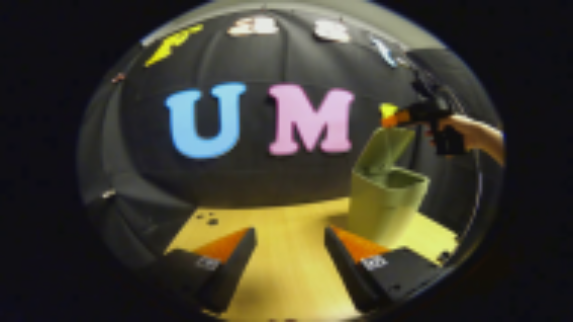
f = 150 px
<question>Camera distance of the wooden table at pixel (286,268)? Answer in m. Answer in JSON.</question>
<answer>{"estimate_m": 0.317}</answer>
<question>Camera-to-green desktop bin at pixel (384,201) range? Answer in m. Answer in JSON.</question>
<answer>{"estimate_m": 0.260}</answer>
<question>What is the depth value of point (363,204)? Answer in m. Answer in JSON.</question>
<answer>{"estimate_m": 0.352}</answer>
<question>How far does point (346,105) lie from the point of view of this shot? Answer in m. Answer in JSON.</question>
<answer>{"estimate_m": 0.522}</answer>
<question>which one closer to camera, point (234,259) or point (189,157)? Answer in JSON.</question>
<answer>{"estimate": "point (234,259)"}</answer>
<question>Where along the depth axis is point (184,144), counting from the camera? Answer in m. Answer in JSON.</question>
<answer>{"estimate_m": 0.448}</answer>
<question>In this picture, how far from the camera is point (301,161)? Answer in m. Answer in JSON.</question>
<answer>{"estimate_m": 0.577}</answer>
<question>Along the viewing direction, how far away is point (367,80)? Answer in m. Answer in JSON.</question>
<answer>{"estimate_m": 0.504}</answer>
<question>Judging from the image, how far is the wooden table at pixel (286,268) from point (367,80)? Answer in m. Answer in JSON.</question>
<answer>{"estimate_m": 0.921}</answer>
